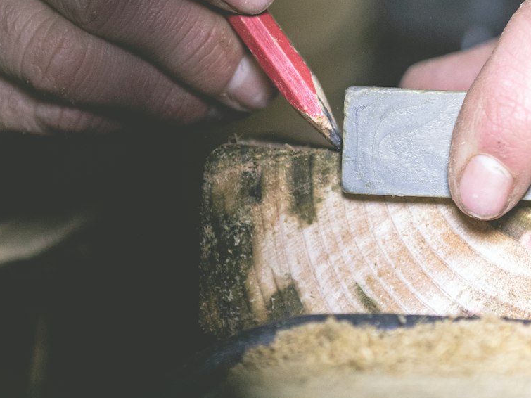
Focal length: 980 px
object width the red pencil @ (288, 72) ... 0.8cm
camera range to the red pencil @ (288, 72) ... 21.7cm
